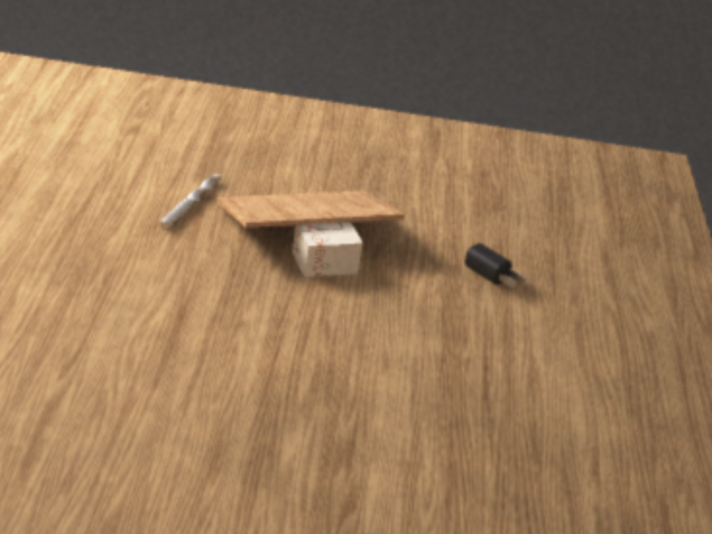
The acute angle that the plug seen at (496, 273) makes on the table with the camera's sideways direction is 46°.
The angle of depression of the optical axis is 32°.
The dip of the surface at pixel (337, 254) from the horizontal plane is 88°.
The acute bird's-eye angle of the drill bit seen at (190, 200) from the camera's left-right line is 69°.
